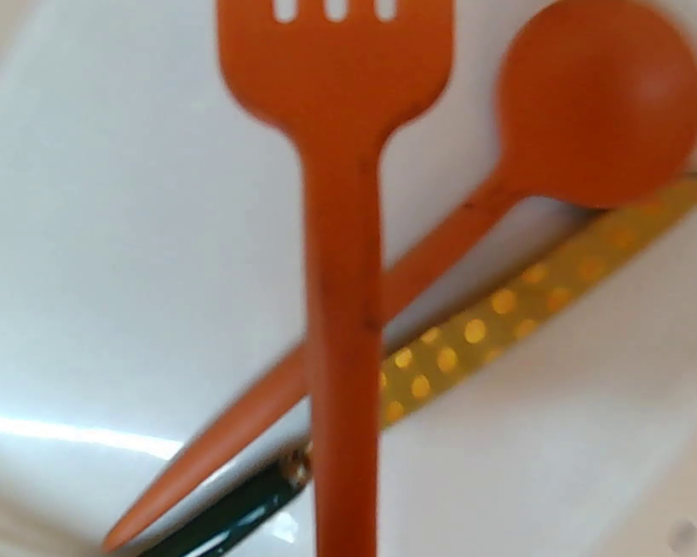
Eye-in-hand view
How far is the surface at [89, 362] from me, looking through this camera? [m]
0.115

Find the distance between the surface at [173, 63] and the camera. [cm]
10.2

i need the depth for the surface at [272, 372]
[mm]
116

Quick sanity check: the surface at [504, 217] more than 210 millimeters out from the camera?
no

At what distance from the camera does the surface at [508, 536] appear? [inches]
5.1

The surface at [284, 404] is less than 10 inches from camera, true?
yes

